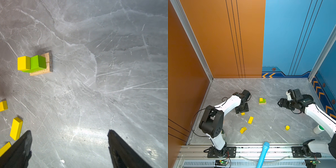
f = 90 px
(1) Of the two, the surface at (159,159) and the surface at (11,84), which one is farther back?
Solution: The surface at (11,84)
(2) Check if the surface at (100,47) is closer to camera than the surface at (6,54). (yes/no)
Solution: Yes
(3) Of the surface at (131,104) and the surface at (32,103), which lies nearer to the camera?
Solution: The surface at (131,104)
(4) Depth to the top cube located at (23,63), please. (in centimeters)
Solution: About 21.0 centimetres
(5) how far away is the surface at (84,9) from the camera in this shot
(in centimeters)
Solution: About 23.0 centimetres
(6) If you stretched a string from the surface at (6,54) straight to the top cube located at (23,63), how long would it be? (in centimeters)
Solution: About 18.6 centimetres
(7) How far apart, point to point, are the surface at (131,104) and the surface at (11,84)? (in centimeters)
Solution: About 37.0 centimetres
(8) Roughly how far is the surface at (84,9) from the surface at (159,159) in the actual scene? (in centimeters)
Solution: About 32.5 centimetres
